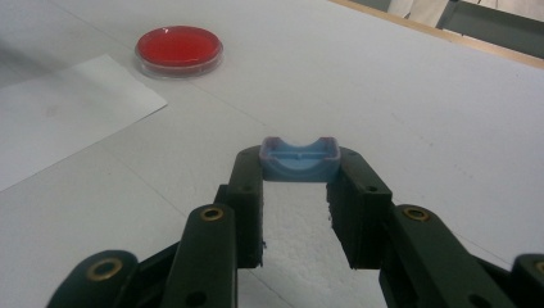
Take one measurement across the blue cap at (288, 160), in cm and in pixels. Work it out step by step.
Real size ~ 2.2 cm
Endpoints: (261, 160), (339, 160)
Size in pixels = 339 - 261 = 78 px
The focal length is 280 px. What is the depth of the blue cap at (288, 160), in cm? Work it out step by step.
Distance from the camera = focal length * real size / size in pixels = 280 * 2.2 / 78 = 7.9 cm
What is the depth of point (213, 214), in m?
0.063
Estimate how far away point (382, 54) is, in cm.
31.5
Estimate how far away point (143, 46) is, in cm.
25.4
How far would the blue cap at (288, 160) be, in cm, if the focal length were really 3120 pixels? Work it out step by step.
Distance from the camera = focal length * real size / size in pixels = 3120 * 2.2 / 78 = 88.0 cm
